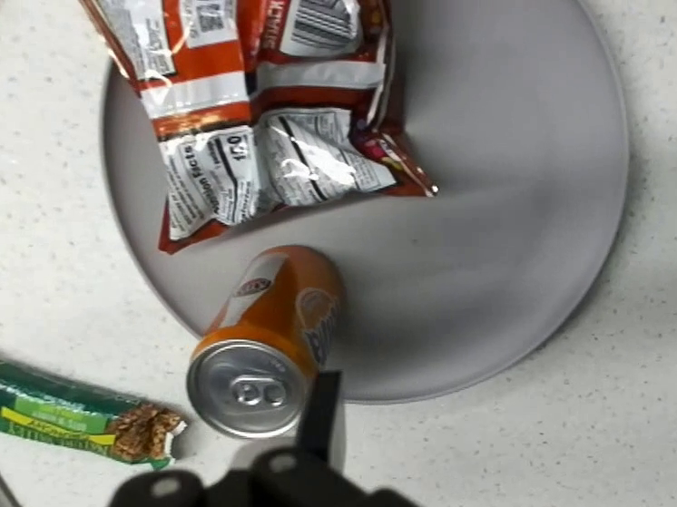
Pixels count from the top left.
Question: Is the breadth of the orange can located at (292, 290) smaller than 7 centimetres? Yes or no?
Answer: Yes.

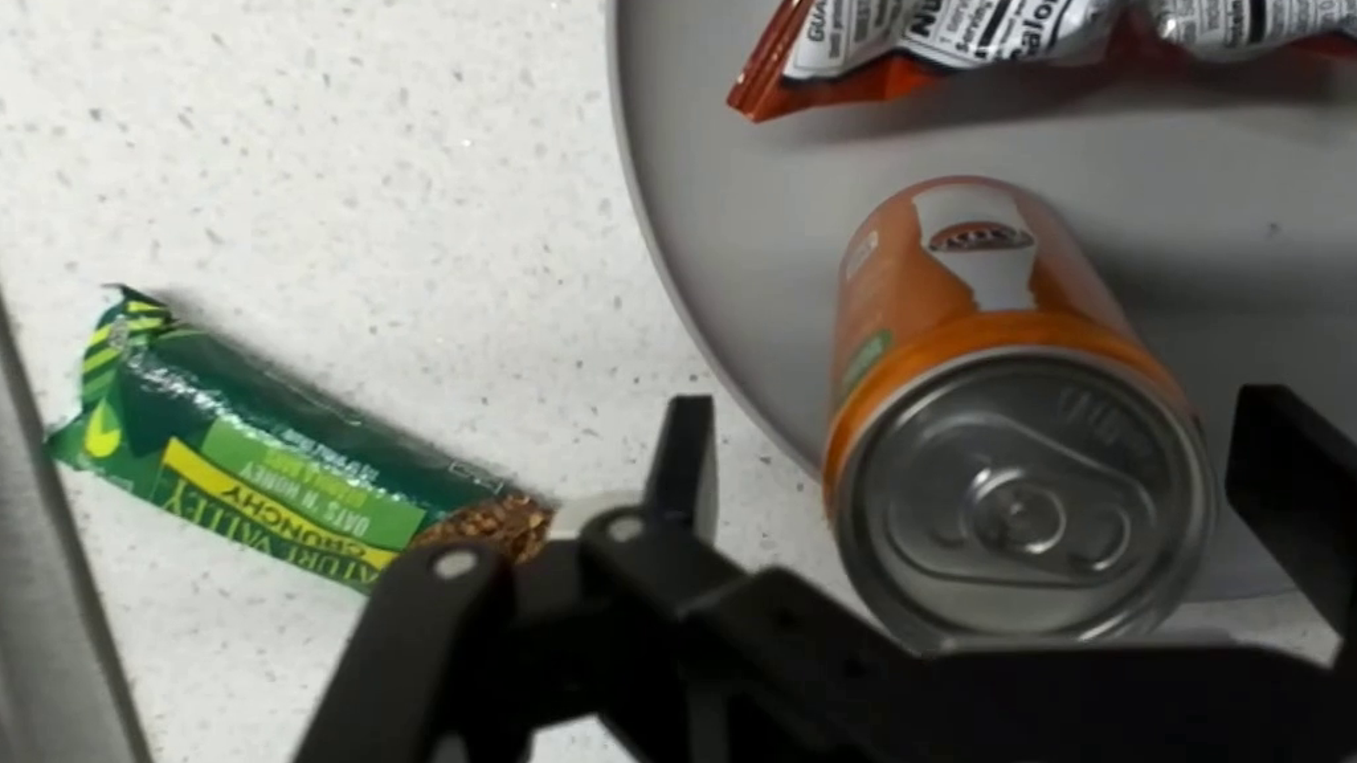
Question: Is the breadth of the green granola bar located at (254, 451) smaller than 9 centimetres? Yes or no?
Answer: Yes.

